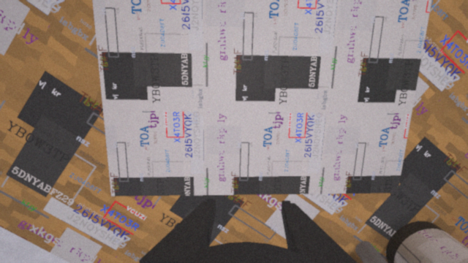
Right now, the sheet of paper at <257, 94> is 12.7 cm from the gripper tips.
